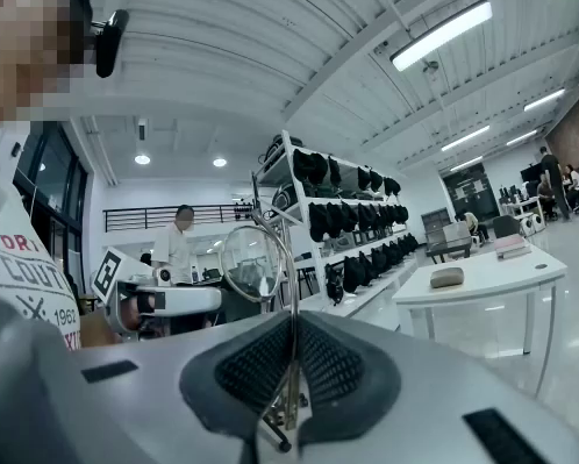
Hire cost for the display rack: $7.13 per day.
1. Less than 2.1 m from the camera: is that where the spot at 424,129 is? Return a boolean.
False
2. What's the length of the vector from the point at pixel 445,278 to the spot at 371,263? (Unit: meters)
0.74
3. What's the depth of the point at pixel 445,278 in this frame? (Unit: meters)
0.61
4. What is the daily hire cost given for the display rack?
$7.13 per day
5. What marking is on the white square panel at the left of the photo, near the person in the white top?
It has a black, blocky square pattern like a printed marker tag.
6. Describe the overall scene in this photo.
This is a wide-angle view of a large, bright indoor room with a white ceiling, long strip lights and a shiny floor. A tall white rack holding rows of black items stands in the middle, with white tables to the right. A few people are around the room, including one close to the camera on the left.
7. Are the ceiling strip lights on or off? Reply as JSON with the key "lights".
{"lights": "on"}
